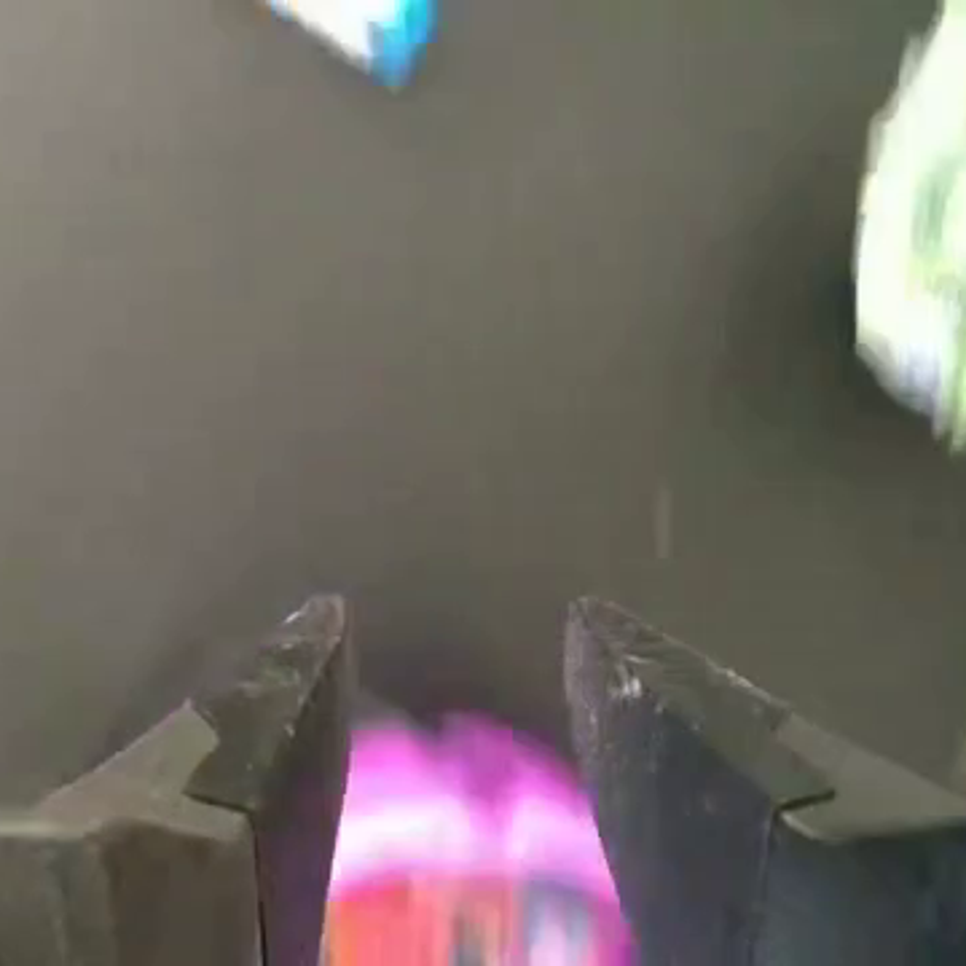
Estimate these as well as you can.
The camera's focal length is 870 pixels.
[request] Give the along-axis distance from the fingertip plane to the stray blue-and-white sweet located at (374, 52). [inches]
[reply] Looks like 10.5 in.
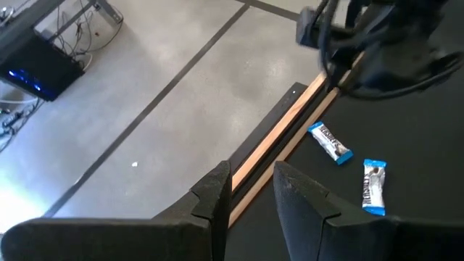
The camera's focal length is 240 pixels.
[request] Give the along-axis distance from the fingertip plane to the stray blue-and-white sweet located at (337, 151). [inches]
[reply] Looks like 11.4 in.
